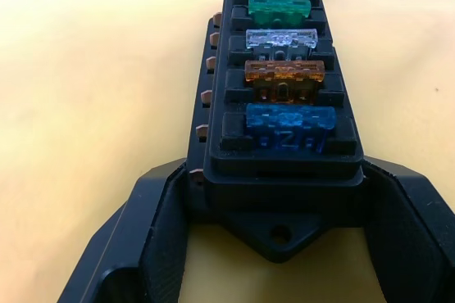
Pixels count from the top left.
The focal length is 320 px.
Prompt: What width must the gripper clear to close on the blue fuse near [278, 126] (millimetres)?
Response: My estimate is 11 millimetres.

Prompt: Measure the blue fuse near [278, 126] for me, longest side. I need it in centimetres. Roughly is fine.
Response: I'd say 2 centimetres.

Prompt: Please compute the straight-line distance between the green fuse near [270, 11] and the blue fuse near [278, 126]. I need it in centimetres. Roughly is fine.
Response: Approximately 6 centimetres.

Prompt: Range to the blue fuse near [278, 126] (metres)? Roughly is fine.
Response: Depth: 0.07 metres.

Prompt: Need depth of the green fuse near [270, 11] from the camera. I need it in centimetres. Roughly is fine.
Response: 11 centimetres or so.

